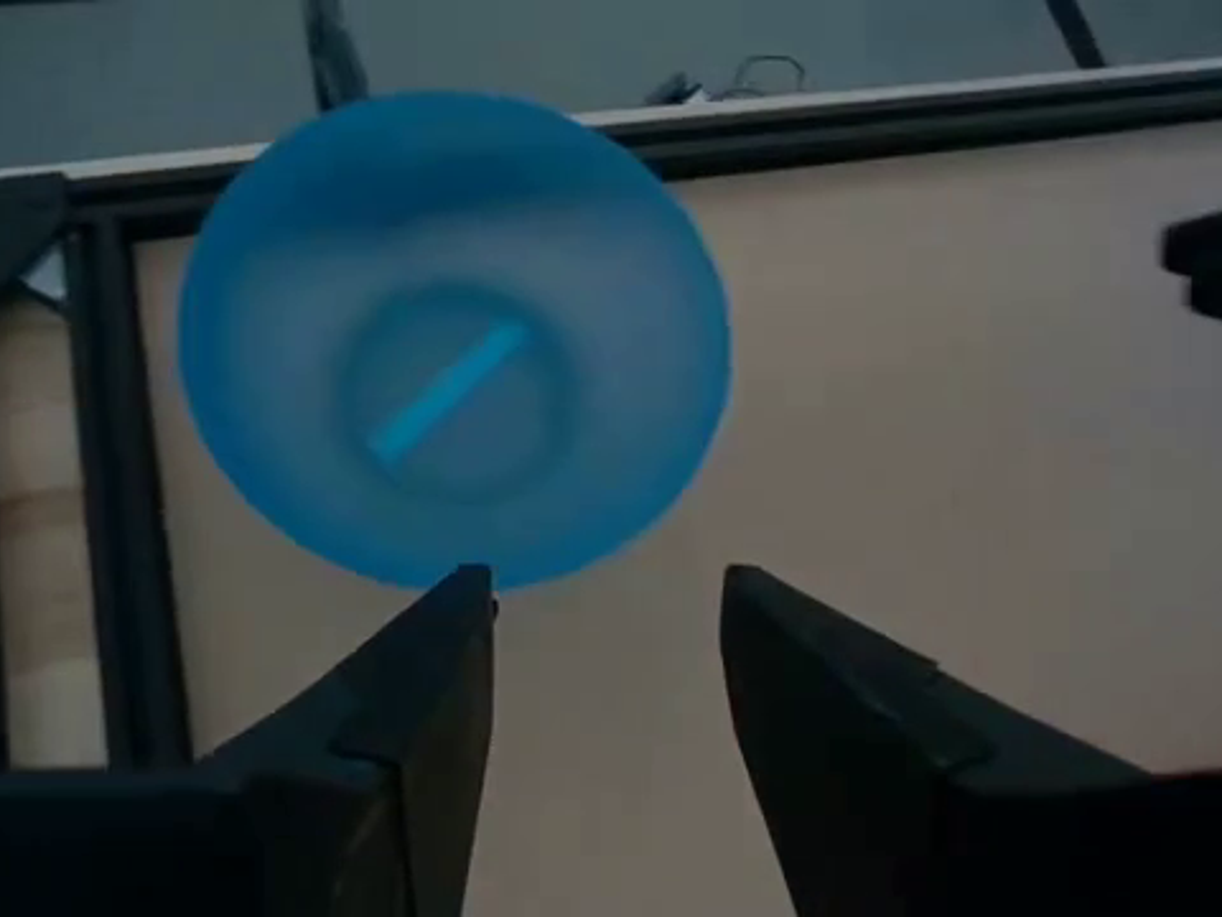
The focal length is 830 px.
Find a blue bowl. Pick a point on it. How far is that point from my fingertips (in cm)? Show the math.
Where the fingertips would meet: pixel (622, 610), depth ≈ 11.0 cm
Blue bowl: pixel (451, 314), depth ≈ 33.4 cm
Forward = object depth - fingertip depth = 33.4 - 11.0 = 22.4 cm
Right of the fingertips ≈ -4.8 cm
Down from the fingertips ≈ -8.0 cm
Distance = sqrt(forward^2 + right^2 + down^2) = sqrt(22.4^2 + (-4.8)^2 + (-8.0)^2) = 24.3 cm
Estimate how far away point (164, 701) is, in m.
0.268
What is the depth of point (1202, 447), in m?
0.370
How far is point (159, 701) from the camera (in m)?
0.268
